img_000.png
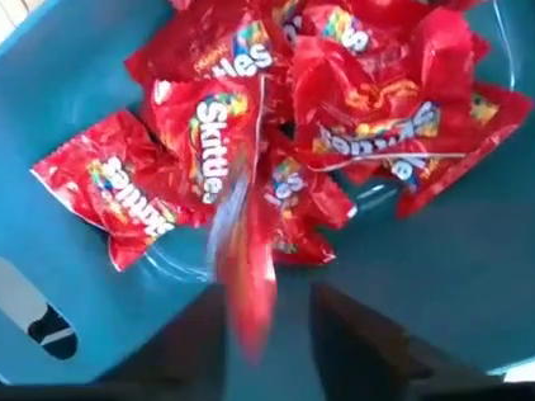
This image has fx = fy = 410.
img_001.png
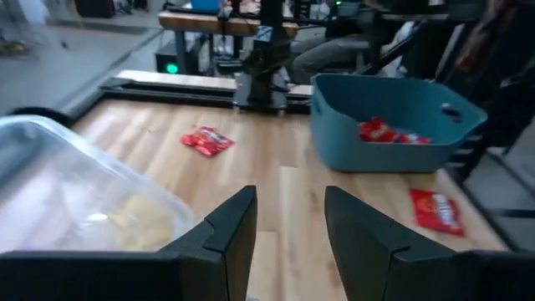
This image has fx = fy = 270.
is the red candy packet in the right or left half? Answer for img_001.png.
right

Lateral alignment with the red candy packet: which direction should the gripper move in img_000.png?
left

